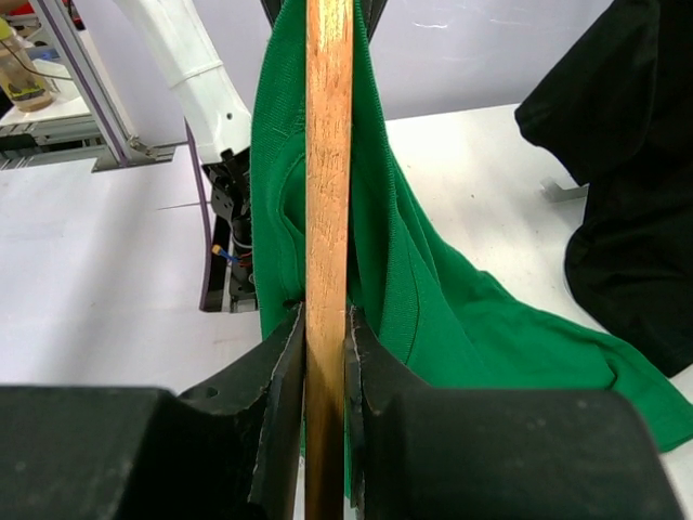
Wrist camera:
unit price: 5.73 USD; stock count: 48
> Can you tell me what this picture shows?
A gripper's dark jaws are around a wooden bar in front of green fabric, with a white surface, black cloth and a white robot arm part behind.
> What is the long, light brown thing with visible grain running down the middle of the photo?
It is a wooden bar, which looks like part of a hanger.
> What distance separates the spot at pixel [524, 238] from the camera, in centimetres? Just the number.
54.2
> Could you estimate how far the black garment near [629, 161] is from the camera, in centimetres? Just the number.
44.9
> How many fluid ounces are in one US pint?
There are 16 US fluid ounces in one US pint.
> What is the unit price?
5.73 USD
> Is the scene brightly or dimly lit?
Brightly lit
